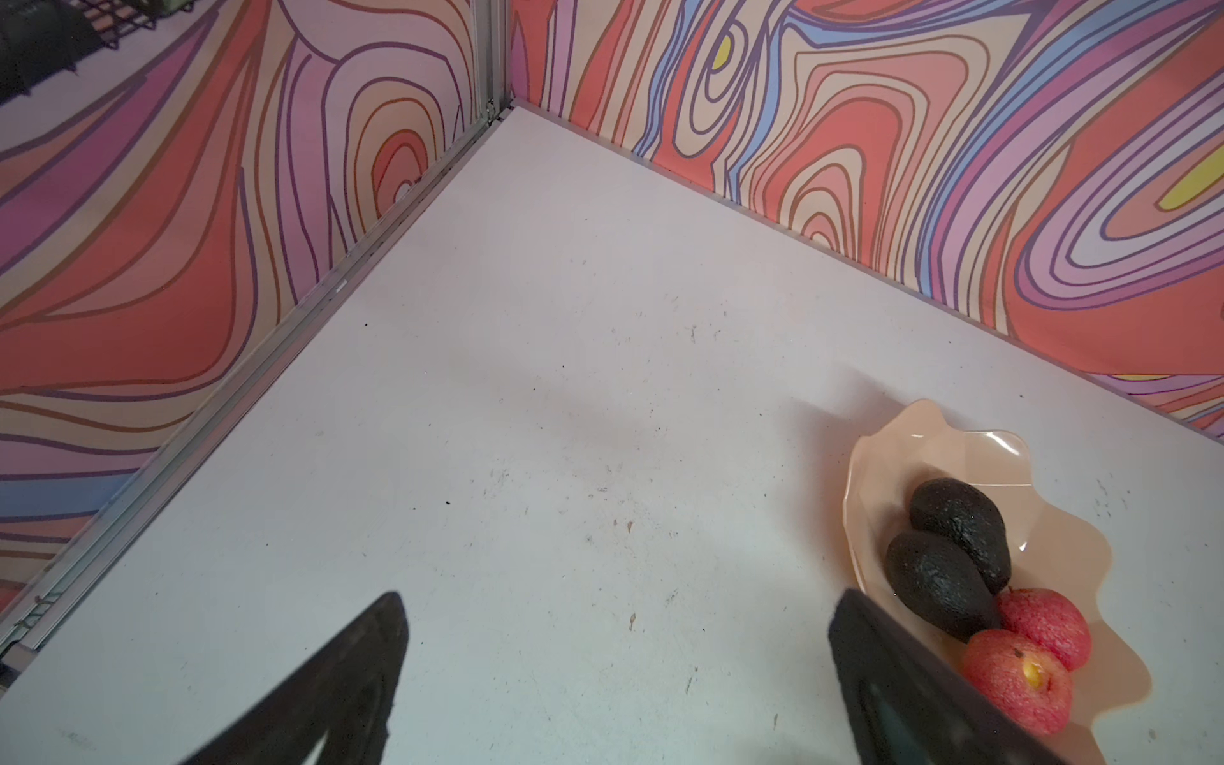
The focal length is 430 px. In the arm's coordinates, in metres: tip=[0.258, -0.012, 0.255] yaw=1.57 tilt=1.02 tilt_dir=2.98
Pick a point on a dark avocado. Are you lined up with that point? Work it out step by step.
Dark avocado: pixel (928, 567)
Going straight down, the gripper lands at: (524, 640)
Offset right in the picture ≈ 0.308 m
Offset up in the picture ≈ 0.044 m
Picture right, in the arm's axes = (cos(yaw), sin(yaw)) = (cos(1.57), sin(1.57)) = (0.001, 1.000)
Picture up, in the arm's axes = (-sin(yaw), cos(yaw)) = (-1.000, 0.001)
Move = offset right × picture right + offset up × picture up = 0.308 × (0.001, 1.000) + 0.044 × (-1.000, 0.001) = (-0.044, 0.308) m
New position = tip + move = (0.258, -0.012) + (-0.044, 0.308) = (0.214, 0.296) m
Length of the move = √((-0.044)² + 0.308²) = 0.311 m
Lined up (within 0.02 m)? 0.311 ≥ 0.02, so no
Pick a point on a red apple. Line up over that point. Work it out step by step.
Red apple: pixel (1009, 667)
Going straight down, the gripper lands at: (524, 640)
Offset right in the picture ≈ 0.328 m
Offset up in the picture ≈ -0.020 m
Picture right, in the arm's axes = (cos(yaw), sin(yaw)) = (cos(1.57), sin(1.57)) = (0.001, 1.000)
Picture up, in the arm's axes = (-sin(yaw), cos(yaw)) = (-1.000, 0.001)
Move = offset right × picture right + offset up × picture up = 0.328 × (0.001, 1.000) + (-0.020) × (-1.000, 0.001) = (0.020, 0.328) m
New position = tip + move = (0.258, -0.012) + (0.020, 0.328) = (0.278, 0.316) m
Length of the move = √(0.020² + 0.328²) = 0.329 m
Lined up to begin with (within 0.02 m)? 0.329 ≥ 0.02, so no
